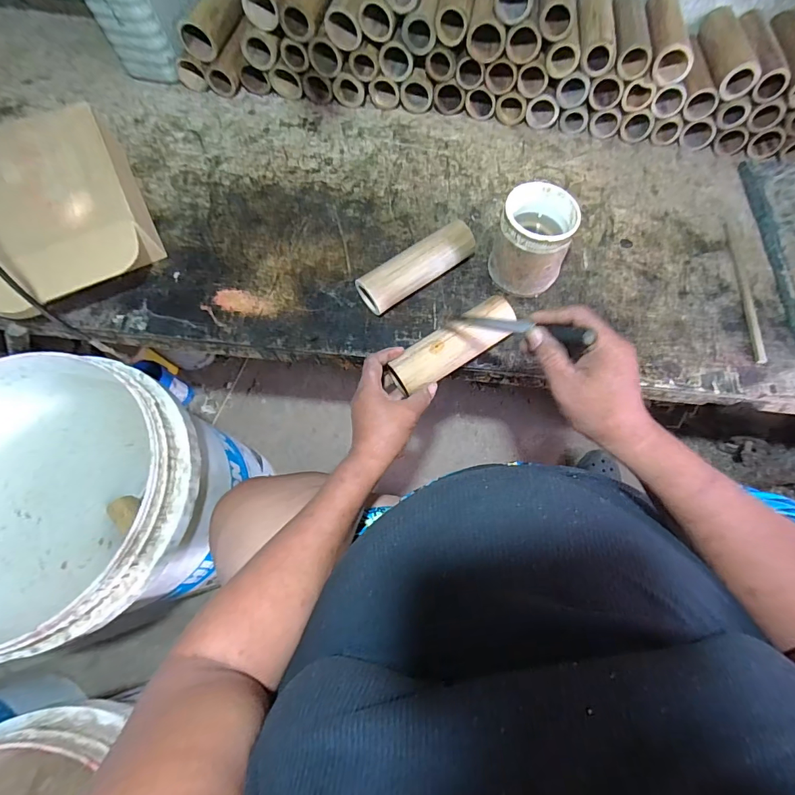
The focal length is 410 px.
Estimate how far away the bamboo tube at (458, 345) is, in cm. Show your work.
Edges: (385, 387), (511, 307)
Physical span: about 19.2 cm
Span in the image = sqrt((511 - 385)^2 + (387 - 307)^2) = 149 px
Distance = focal length * physical span / span in the image = 410 * 19.2 / 149 = 52.8 cm
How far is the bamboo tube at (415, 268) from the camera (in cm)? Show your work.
Edges: (362, 300), (472, 233)
Physical span: about 18.5 cm
Span in the image = sqrt((472 - 362)^2 + (300 - 233)^2) = 129 px
Distance = focal length * physical span / span in the image = 410 * 18.5 / 129 = 58.8 cm
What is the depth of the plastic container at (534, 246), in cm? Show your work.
Edges: (554, 184), (508, 294)
Physical span: about 16.7 cm
Span in the image = sqrt((554 - 508)^2 + (294 - 184)^2) = 119 px
Distance = focal length * physical span / span in the image = 410 * 16.7 / 119 = 57.5 cm
